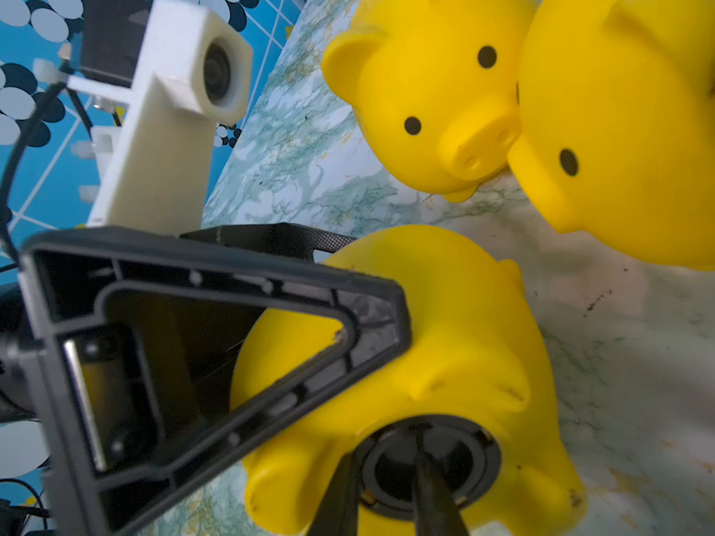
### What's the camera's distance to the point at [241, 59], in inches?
5.8 in

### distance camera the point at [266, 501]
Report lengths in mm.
88 mm

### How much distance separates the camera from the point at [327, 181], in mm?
327 mm

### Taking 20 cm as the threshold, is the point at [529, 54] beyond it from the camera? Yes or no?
No

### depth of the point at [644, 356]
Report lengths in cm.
12.6 cm

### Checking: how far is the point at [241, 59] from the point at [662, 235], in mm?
158 mm

